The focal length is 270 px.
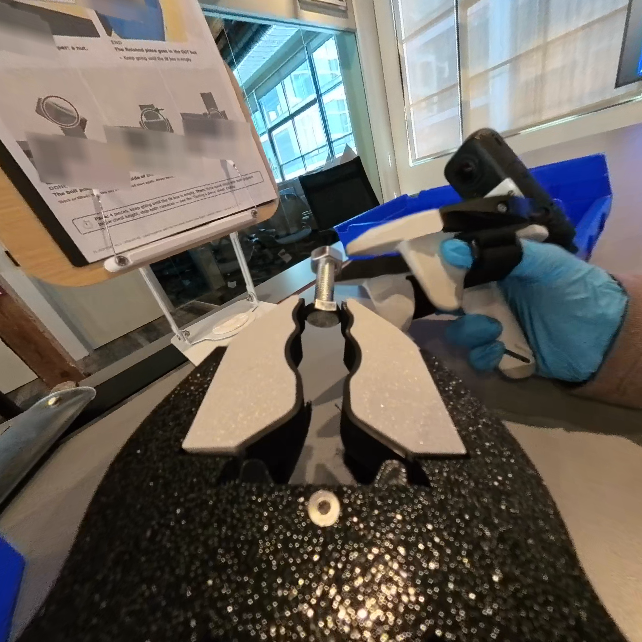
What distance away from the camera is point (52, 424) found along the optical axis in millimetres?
316

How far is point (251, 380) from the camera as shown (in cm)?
8.1

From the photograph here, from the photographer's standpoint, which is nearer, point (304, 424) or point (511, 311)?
point (511, 311)

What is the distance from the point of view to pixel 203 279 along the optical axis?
12.667 feet

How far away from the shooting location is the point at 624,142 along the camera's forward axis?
2.879 ft

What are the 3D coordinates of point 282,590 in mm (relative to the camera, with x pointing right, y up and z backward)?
(-6, -40, -41)

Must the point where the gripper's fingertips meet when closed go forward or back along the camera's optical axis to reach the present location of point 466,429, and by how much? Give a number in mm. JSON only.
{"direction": "back", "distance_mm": 76}

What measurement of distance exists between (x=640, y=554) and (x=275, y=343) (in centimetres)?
17.7

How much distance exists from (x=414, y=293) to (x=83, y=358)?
3.849 metres

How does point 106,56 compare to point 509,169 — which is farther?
point 106,56

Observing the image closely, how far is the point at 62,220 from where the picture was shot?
0.941 feet

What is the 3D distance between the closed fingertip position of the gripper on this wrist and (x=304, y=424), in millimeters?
128

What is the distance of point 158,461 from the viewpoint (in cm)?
6.0

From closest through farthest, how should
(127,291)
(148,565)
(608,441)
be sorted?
(148,565) → (608,441) → (127,291)

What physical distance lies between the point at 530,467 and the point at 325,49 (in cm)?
561.5

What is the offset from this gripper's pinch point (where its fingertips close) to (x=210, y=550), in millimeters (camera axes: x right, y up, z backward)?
(-18, -47, 100)

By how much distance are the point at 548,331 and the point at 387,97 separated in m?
4.799

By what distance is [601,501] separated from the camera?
132 mm

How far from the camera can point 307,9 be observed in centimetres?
284.8

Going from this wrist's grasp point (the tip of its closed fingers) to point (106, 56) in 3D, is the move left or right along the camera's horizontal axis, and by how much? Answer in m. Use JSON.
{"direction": "left", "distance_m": 0.241}

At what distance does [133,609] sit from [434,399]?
7.2 centimetres

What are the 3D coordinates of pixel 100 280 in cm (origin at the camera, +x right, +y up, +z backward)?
(-25.4, 4.7, -31.1)

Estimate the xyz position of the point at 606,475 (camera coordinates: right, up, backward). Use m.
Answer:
(0.149, -0.080, -0.140)

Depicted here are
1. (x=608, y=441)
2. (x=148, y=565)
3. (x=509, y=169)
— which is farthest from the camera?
(x=509, y=169)

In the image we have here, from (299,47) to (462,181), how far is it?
5468mm

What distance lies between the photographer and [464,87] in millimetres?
3214

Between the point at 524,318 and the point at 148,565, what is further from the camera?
the point at 524,318
